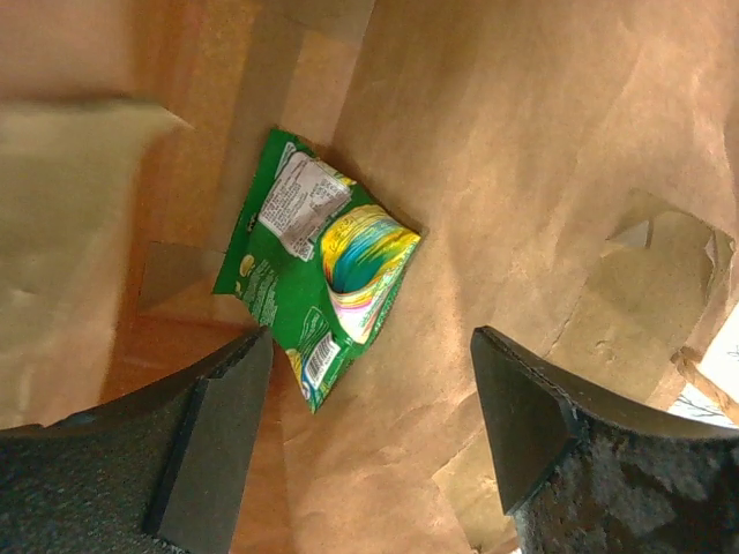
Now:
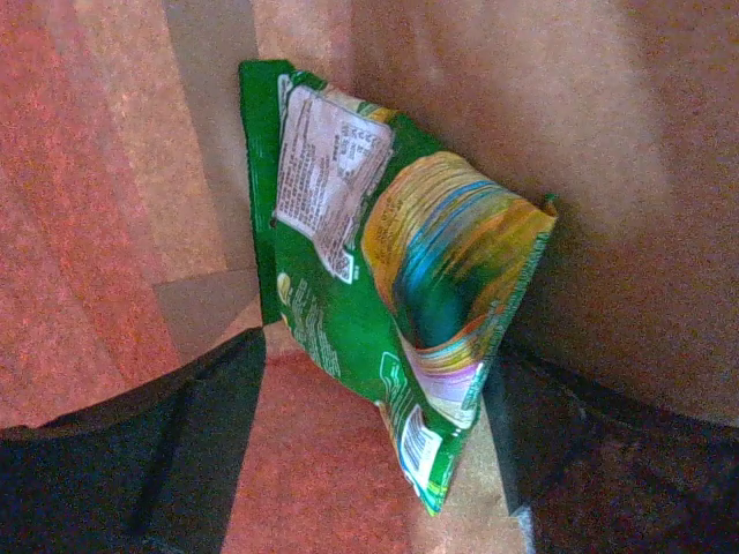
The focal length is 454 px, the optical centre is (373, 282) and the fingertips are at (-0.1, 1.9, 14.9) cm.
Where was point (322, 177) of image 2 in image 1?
[299, 203]
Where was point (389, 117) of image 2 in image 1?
[350, 183]
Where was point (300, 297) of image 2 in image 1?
[260, 270]
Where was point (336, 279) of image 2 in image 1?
[296, 258]
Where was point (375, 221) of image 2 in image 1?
[334, 228]
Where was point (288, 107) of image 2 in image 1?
[288, 160]
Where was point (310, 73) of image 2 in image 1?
[307, 146]
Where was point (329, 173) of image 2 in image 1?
[304, 203]
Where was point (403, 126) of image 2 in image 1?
[357, 189]
